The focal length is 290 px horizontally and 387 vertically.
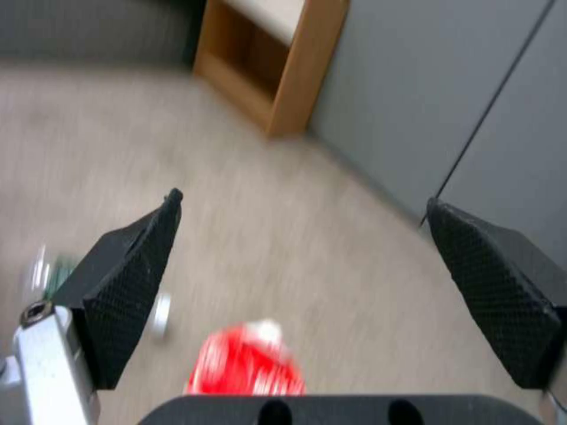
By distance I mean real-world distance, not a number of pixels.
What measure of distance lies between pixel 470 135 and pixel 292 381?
884 mm

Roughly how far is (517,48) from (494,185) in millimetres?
293

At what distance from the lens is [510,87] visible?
807mm

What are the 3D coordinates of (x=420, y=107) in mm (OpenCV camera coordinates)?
(468, -273, 950)

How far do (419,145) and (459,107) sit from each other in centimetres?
14.5

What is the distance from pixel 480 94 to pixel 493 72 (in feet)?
0.171

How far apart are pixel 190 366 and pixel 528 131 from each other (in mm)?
987

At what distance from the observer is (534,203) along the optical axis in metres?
0.826

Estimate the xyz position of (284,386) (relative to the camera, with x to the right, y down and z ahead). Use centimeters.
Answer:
(0.4, 13.2, 29.9)

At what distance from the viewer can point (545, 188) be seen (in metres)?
0.804

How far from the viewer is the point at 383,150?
1.050m

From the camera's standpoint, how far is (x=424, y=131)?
95.7 centimetres

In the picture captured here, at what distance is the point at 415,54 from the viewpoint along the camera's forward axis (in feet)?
3.047

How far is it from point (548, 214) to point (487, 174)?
0.565ft

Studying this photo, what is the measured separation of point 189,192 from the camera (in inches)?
20.75

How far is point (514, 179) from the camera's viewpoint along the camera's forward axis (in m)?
0.842

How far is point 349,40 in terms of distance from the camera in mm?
1038

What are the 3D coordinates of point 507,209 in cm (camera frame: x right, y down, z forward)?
(69.6, -1.8, 86.6)
